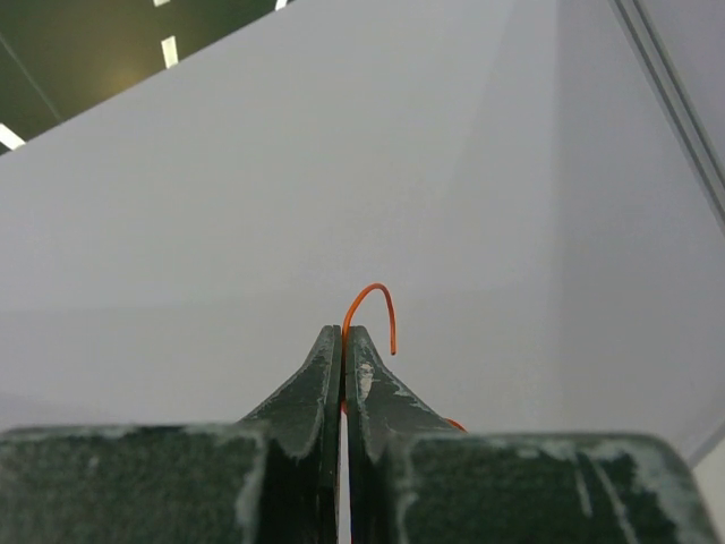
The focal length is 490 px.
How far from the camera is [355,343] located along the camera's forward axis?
0.124 metres

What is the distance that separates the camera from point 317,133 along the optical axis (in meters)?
0.665

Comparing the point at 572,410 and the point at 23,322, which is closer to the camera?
the point at 23,322

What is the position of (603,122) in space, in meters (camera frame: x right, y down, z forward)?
(0.387, -0.240, 0.793)

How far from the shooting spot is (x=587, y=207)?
0.784 meters

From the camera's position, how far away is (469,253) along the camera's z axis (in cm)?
72.7

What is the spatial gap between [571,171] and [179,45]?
272.6 cm

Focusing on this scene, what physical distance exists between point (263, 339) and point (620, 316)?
57.2 centimetres

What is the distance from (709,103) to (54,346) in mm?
1014

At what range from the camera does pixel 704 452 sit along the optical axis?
81.5 cm

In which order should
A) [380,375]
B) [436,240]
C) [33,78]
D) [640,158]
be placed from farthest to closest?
[33,78] > [640,158] > [436,240] > [380,375]

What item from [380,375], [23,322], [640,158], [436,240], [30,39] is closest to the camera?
[380,375]

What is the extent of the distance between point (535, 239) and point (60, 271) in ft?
2.150

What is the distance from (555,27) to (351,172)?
412 millimetres

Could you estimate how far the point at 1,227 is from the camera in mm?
557

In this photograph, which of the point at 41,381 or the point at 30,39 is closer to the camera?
the point at 41,381

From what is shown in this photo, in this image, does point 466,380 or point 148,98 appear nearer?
point 148,98

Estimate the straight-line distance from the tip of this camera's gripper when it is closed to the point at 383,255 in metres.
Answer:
0.544

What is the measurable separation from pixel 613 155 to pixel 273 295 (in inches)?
23.15

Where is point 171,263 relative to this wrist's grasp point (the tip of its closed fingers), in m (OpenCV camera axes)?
(-0.236, -0.030, 0.462)

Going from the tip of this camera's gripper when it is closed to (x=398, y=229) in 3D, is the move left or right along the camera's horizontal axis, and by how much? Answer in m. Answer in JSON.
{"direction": "right", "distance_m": 0.055}

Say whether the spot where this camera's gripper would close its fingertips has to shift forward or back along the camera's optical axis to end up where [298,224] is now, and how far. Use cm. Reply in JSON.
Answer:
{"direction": "forward", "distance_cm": 50.8}

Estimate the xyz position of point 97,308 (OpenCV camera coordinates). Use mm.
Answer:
(-323, 45, 587)

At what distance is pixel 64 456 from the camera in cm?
3.2

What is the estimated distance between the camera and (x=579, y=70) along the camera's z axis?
78.1cm

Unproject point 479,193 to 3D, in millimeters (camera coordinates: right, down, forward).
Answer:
(174, -117, 733)

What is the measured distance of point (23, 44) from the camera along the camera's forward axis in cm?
226.9
